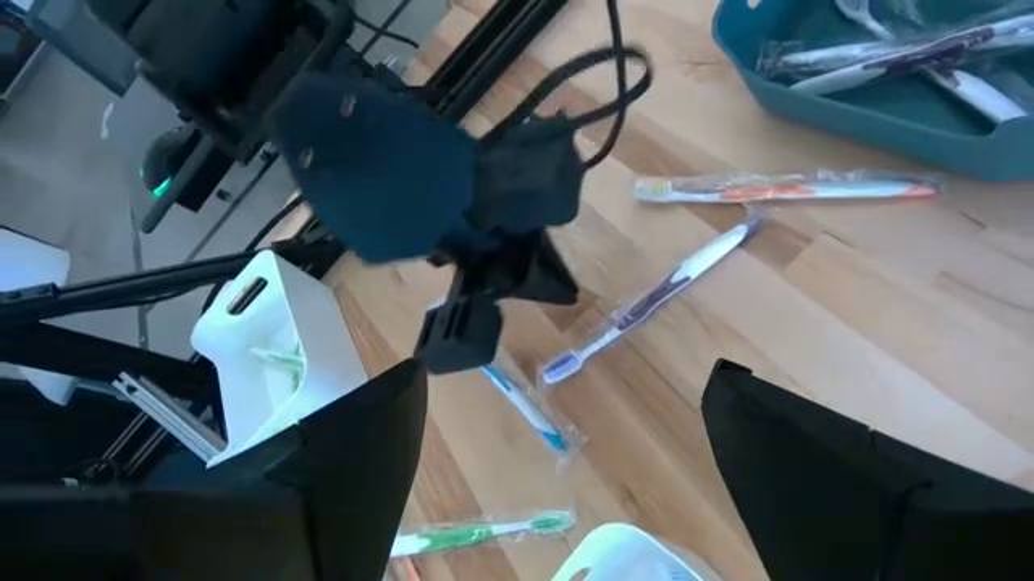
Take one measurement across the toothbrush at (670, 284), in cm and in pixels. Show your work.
Actual size ~ 19.0 cm
Endpoints: (544, 381), (759, 218)
Size in pixels = sqrt((759 - 544)**2 + (381 - 218)**2) = 270 px
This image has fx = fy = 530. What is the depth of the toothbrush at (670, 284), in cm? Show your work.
Depth = focal length * actual size / size in pixels = 530 * 19.0 / 270 = 37.3 cm
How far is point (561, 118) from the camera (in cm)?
27.1
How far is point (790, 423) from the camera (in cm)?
7.7
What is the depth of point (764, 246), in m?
0.346
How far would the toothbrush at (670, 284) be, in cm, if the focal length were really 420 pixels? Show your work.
Depth = focal length * actual size / size in pixels = 420 * 19.0 / 270 = 29.6 cm
